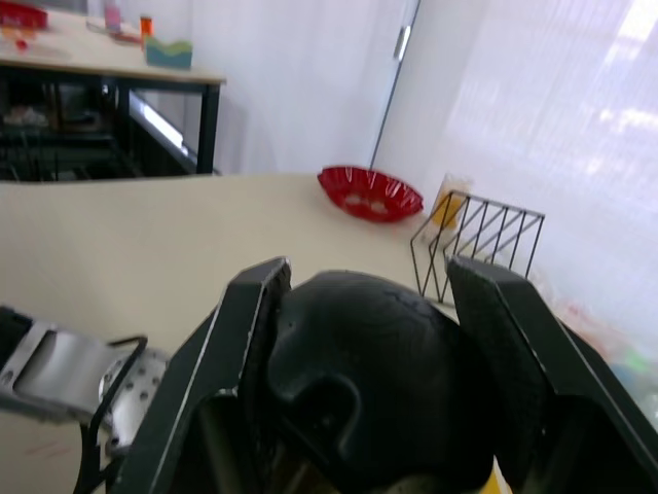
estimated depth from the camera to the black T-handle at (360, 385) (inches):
2.5
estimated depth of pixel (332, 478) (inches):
2.4
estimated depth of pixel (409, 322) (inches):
2.9
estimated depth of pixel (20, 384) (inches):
10.4
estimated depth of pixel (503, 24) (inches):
35.7
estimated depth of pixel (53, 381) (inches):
10.8
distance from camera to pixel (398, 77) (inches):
45.5
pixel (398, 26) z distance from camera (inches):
44.9
